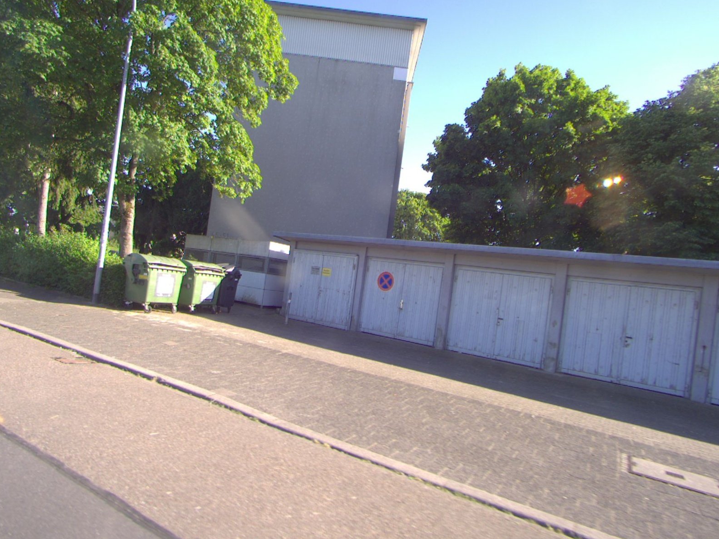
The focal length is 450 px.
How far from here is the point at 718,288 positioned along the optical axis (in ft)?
31.1

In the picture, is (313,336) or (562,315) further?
(313,336)

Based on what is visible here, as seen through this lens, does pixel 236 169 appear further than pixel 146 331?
Yes

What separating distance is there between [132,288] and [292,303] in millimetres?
5276

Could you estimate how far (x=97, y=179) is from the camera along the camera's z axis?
564 inches

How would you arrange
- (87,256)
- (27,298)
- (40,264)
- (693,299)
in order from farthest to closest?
(40,264) → (87,256) → (27,298) → (693,299)

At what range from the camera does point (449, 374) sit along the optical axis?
892 centimetres

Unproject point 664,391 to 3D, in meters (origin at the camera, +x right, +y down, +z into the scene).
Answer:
(6.56, 2.54, 9.87)

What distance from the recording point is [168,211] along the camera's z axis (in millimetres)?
39142

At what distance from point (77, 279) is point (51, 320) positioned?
3522 millimetres

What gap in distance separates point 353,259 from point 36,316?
830cm

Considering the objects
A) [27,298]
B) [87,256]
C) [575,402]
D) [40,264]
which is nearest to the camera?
[575,402]

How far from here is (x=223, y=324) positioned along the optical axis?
11.4 meters

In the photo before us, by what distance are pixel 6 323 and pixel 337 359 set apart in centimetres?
636

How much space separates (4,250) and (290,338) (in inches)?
425

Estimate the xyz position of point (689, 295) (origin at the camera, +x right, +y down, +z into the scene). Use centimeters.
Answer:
(703, 53, 986)

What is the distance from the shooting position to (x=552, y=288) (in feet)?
36.9

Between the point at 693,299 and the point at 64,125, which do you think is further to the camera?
the point at 64,125

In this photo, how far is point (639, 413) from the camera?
794 centimetres

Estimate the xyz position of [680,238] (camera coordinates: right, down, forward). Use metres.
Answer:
(11.59, -1.08, 16.70)

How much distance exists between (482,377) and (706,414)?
3.95m

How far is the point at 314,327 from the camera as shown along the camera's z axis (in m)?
13.9

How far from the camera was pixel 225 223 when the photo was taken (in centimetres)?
2632
